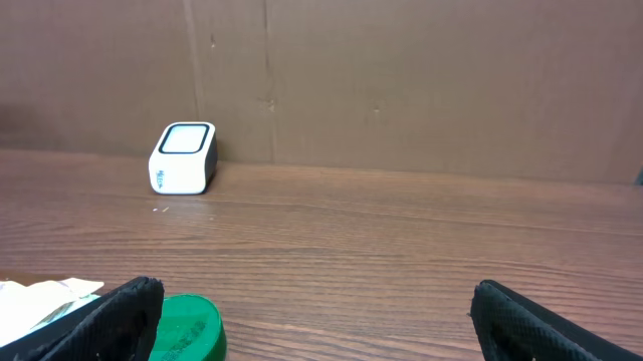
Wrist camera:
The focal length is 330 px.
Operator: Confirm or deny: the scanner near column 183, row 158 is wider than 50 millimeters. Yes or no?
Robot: yes
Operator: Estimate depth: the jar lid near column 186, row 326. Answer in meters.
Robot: approximately 0.207 meters
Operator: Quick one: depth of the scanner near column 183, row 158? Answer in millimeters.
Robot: approximately 515 millimeters
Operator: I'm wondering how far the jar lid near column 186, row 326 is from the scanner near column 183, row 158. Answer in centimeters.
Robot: approximately 35.8 centimeters
